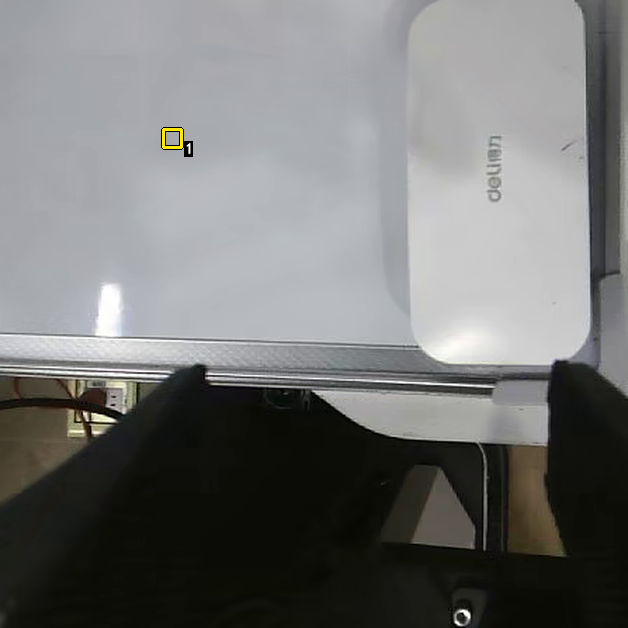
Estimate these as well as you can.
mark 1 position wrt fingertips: 84 mm to the left / 1 mm up / 193 mm forward.
